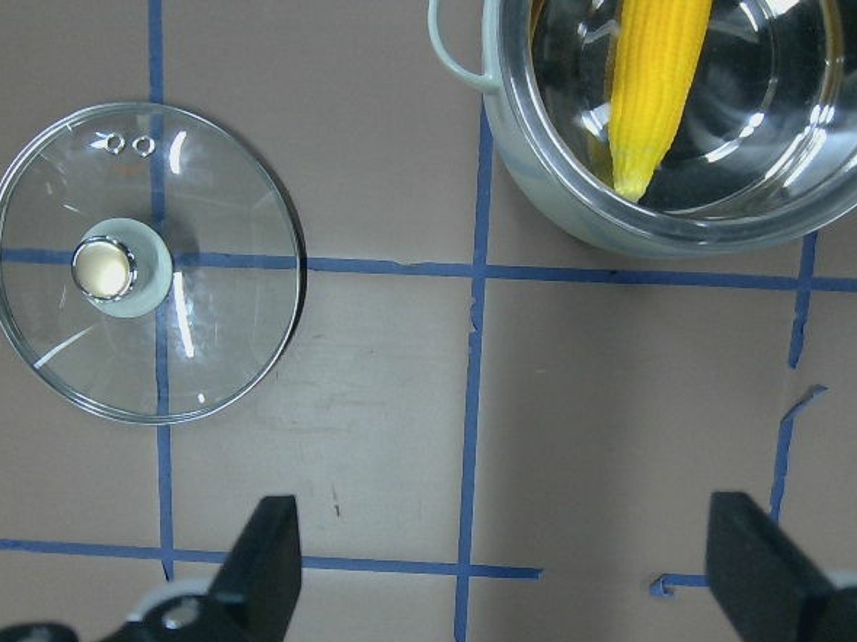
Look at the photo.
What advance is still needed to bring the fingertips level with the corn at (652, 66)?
26.2 cm in the pointing direction.

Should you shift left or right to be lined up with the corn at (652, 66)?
That's right.

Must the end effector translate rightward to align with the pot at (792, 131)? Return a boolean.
true

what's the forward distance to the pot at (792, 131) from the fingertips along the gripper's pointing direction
Around 29.7 cm forward.

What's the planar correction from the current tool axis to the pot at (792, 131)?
To line the gripper up with the pot at (792, 131) in its own frame, it should move 19.3 cm right and 11.5 cm up.

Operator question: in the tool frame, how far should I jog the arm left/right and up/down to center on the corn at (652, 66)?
Move the gripper 9.5 cm right and 14.7 cm up.

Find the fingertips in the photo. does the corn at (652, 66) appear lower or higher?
The corn at (652, 66) is higher in the photo.

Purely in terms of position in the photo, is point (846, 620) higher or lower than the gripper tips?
In the photo, point (846, 620) appears lower than the gripper tips.

